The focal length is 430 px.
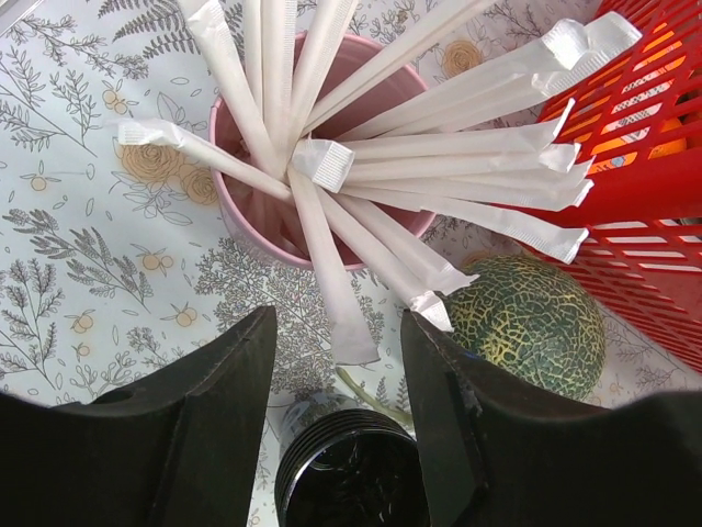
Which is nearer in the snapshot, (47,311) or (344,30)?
(344,30)

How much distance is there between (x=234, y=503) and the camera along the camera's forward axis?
94mm

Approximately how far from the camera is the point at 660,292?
28.5cm

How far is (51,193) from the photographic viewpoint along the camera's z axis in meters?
0.292

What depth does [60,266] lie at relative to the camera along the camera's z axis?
0.294m

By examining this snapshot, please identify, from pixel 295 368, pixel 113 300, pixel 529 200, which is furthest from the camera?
pixel 295 368

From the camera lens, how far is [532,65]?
5.11 inches

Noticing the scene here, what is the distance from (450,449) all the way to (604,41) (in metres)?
0.120

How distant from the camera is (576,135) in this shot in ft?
0.943

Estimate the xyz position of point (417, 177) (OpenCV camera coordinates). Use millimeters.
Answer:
(34, -41, 195)

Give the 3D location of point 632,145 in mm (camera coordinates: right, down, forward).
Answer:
(153, -64, 224)

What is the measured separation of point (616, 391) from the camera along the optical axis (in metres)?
0.415

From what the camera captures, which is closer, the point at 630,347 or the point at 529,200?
the point at 529,200

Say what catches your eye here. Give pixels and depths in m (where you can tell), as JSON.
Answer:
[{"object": "pink cup", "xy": [244, 213]}, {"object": "black cup", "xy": [355, 474], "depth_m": 0.291}]

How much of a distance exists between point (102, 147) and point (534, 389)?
1.044ft

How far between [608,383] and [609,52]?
38.2 centimetres

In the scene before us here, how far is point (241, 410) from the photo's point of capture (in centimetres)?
10.0

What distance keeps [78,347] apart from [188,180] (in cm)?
14.0
